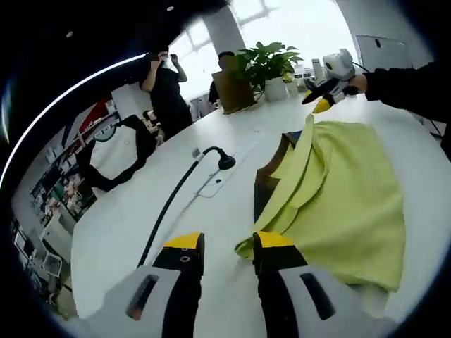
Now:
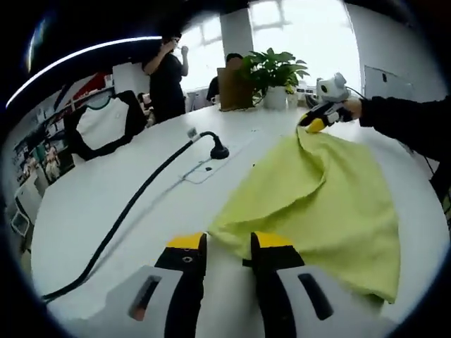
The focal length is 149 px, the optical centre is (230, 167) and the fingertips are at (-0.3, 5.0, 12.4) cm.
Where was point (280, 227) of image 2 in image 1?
[287, 228]
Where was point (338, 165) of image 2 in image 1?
[340, 153]
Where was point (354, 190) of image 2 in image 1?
[356, 177]
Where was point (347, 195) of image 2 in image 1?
[349, 181]
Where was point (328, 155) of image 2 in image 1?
[330, 145]
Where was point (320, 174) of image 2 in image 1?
[322, 167]
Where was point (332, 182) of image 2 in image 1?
[333, 171]
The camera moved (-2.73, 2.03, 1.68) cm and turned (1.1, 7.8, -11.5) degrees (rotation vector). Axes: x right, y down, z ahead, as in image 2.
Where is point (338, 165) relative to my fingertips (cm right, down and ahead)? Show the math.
Same point in image 1: (340, 153)
Lens distortion: noticeable, but triangulation still works here
Without the rotation = (340, 153) rotated by (-1.1, -7.8, 11.5) degrees = (312, 175)
Disparity in x = 312 - 338 = -26 px
Pixels from centre = 312 - 230 = 82 px
Depth = (focal length * move right - pixels from centre * move ahead) / disparity = (149 * (-2.73) - 82 * 1.68) / (-26) = (-406.77 - 137.76) / (-26) = -544.53 / (-26) = 20.9 cm
Right of the camera ≈ 18.8 cm
Down from the camera ≈ -0.4 cm
Offset = (right, down, depth) - fingertips = (18.8, -0.4, 20.9) - (-0.3, 5.0, 12.4) = (19.1, -5.4, 8.5) cm
Between the fingers? no
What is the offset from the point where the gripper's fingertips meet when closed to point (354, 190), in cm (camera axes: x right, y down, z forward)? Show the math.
Same point in image 1: (356, 177)
Lens distortion: too large to triangulate
Depth by eye ≈ 15.2 cm
Right of the camera ≈ 17.2 cm
Down from the camera ≈ 3.2 cm
Offset = (right, down, depth) - fingertips = (17.2, 3.2, 15.2) - (-0.3, 5.0, 12.4) = (17.5, -1.8, 2.8) cm
Between the fingers? no
